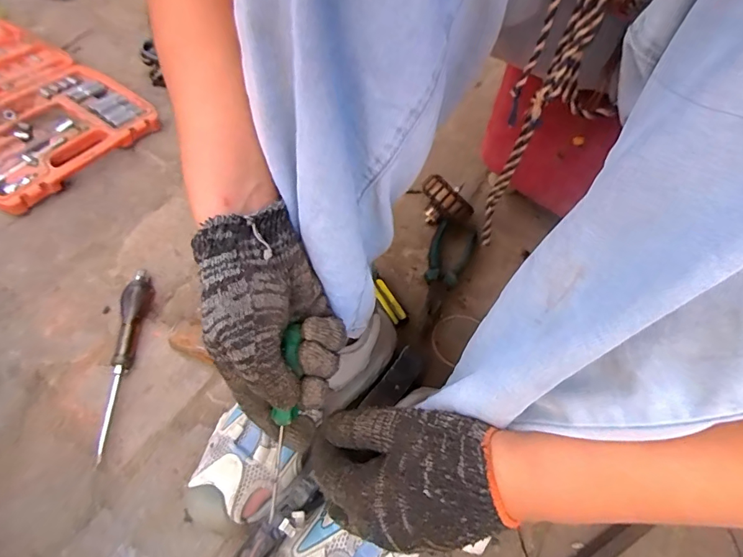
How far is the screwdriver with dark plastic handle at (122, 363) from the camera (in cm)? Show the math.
Edges: (151, 278), (96, 462)
True size ~ 20.3 cm
Size in pixels = sqrt((151 - 96)**2 + (462 - 278)**2) = 192 px
Focal length ~ 450 px
Depth = focal length * true size / size in pixels = 450 * 20.3 / 192 = 47.6 cm
